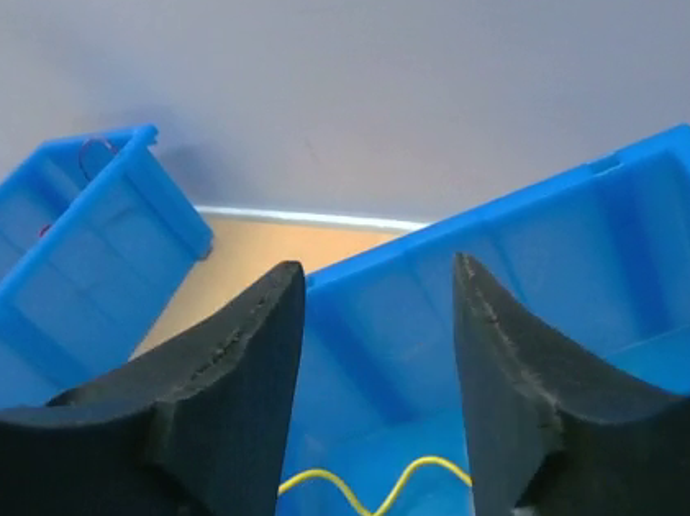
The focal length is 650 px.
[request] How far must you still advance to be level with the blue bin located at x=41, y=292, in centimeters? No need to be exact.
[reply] 13
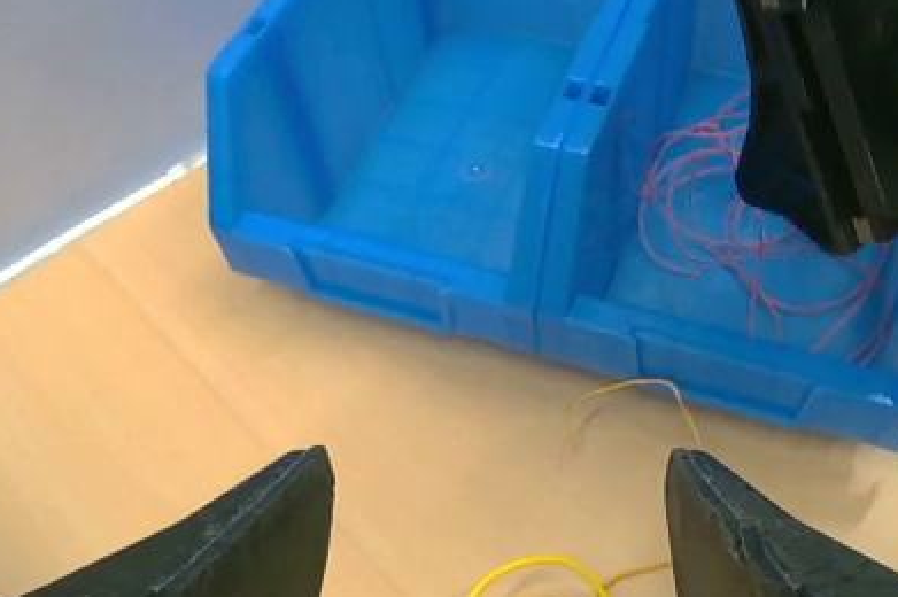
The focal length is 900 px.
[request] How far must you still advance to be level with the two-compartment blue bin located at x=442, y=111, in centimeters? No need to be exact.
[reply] 34
